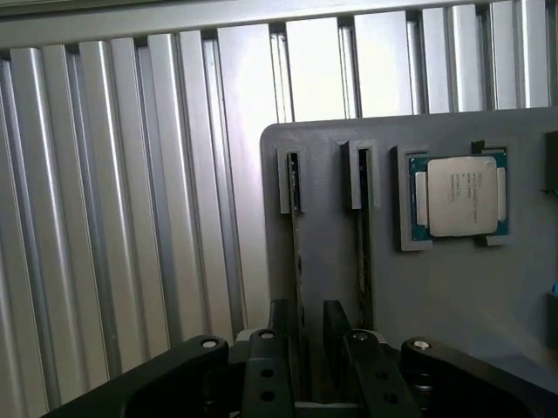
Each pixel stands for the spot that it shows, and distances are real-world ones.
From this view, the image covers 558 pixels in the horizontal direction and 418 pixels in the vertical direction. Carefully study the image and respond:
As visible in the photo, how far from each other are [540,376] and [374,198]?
0.13 m

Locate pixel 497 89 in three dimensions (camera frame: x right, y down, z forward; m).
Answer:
(0.129, -0.073, 0.200)

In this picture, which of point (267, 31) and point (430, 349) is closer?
point (430, 349)

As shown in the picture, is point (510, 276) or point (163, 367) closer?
point (163, 367)

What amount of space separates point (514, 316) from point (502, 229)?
0.185 ft

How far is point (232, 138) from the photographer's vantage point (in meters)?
0.20

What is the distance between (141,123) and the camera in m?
0.20

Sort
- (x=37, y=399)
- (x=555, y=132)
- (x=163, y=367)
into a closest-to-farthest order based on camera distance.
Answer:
(x=163, y=367) → (x=555, y=132) → (x=37, y=399)

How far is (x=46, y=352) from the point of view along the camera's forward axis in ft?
0.69

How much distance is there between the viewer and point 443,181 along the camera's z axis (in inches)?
7.14

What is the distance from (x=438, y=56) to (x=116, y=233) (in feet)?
0.71

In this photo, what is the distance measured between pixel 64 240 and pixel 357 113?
19.1 centimetres

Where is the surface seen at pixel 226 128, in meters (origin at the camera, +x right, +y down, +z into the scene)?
(-0.031, -0.050, 0.202)

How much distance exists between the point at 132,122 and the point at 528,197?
0.23m

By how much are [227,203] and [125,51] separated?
10.7 centimetres

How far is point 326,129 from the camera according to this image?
195mm

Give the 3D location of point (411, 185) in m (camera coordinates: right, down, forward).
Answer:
(0.072, -0.015, 0.184)

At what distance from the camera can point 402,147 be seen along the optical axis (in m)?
0.18

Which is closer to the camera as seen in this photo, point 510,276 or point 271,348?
point 271,348

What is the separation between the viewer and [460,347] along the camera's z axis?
20.1 centimetres

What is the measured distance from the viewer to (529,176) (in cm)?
19.5

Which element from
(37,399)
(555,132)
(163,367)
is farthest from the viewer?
(37,399)

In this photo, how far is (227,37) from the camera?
0.649 feet
